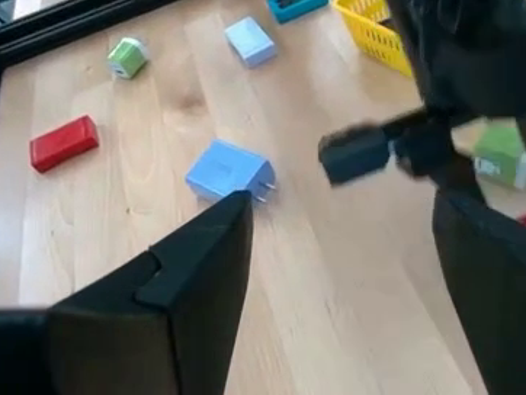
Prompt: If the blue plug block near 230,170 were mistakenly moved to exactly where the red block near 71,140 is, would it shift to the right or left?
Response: Left

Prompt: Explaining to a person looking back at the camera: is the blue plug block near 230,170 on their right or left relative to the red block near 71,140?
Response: Left

